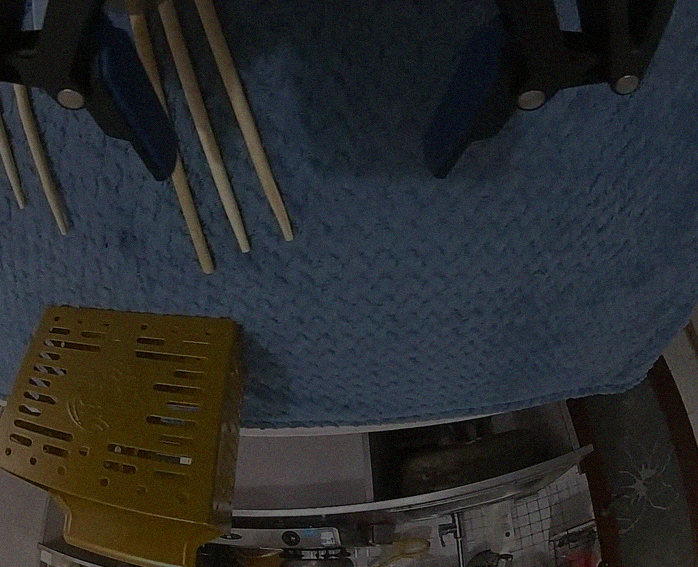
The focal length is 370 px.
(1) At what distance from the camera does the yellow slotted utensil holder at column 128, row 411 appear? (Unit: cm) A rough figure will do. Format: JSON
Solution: {"answer_cm": 17}
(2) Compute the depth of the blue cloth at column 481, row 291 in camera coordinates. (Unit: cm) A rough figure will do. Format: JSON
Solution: {"answer_cm": 23}
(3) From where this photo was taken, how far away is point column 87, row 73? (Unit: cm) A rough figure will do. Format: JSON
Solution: {"answer_cm": 5}
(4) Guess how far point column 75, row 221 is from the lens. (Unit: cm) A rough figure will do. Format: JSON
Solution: {"answer_cm": 16}
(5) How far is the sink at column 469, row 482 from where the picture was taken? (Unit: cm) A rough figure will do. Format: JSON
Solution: {"answer_cm": 87}
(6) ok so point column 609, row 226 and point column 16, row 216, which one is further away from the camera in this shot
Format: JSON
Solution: {"answer": "point column 609, row 226"}
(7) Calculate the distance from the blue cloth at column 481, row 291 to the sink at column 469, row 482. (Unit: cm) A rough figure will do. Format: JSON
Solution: {"answer_cm": 88}
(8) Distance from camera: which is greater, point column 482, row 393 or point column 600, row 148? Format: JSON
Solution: {"answer": "point column 482, row 393"}
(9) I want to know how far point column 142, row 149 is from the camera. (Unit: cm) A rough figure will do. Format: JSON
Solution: {"answer_cm": 8}
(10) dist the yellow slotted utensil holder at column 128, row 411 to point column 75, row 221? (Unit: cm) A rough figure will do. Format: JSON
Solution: {"answer_cm": 11}
